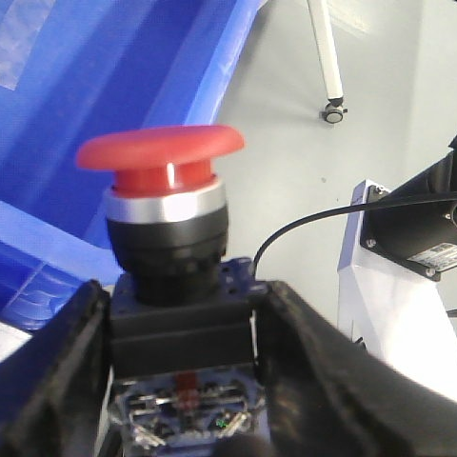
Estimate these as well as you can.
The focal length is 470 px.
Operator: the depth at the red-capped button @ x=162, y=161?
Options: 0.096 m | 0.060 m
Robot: 0.096 m
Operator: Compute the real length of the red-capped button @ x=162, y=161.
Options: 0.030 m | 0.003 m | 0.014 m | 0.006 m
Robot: 0.030 m
